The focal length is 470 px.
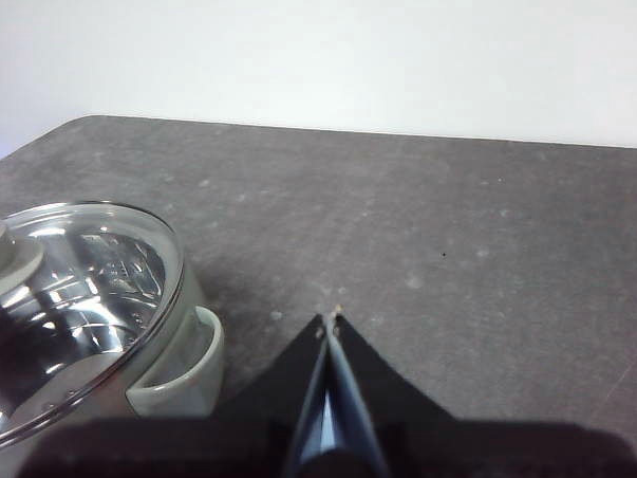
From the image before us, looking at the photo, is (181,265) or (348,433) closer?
(348,433)

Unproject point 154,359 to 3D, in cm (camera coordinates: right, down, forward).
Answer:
(-9.8, 7.2, 28.8)

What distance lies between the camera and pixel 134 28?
837mm

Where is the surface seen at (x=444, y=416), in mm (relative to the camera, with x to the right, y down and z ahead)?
(21, 30, 80)

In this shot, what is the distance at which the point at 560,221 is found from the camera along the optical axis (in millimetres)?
540

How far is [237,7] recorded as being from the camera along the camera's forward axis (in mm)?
751

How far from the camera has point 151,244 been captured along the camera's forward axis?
1.223ft

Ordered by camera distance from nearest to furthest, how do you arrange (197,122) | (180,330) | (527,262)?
(180,330)
(527,262)
(197,122)

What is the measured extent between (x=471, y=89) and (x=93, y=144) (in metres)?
0.654

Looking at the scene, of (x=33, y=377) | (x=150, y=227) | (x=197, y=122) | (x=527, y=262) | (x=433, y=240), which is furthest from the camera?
(x=197, y=122)

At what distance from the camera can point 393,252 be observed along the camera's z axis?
0.533 m

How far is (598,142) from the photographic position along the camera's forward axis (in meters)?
0.668

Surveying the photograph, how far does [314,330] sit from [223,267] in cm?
44.2

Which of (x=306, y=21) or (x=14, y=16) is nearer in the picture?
(x=306, y=21)

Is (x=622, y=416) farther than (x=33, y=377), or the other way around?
(x=33, y=377)

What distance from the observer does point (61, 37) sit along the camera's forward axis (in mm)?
899

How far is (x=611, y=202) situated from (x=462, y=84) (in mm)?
264

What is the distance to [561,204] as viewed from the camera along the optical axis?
22.19 inches

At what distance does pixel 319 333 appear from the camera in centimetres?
11.4

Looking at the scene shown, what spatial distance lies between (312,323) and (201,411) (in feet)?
0.818

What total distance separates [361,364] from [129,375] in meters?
0.217

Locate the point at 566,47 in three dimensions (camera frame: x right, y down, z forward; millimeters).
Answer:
(323, -250, 613)

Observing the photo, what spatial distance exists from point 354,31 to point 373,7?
0.142 ft
